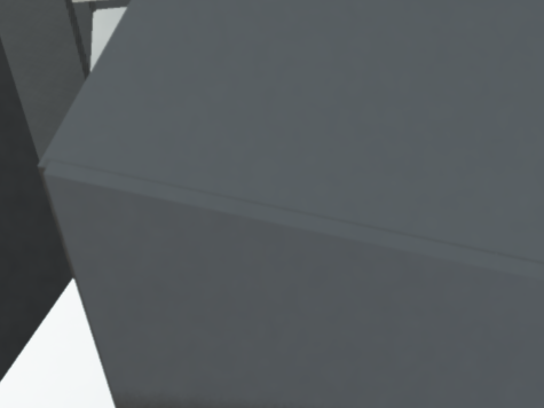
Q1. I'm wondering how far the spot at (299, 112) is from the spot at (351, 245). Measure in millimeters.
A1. 55

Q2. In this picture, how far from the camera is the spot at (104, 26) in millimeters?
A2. 2509

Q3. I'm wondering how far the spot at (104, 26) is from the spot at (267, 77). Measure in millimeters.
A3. 2097

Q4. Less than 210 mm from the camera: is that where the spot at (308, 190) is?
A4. no

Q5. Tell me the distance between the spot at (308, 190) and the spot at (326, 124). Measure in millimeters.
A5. 28

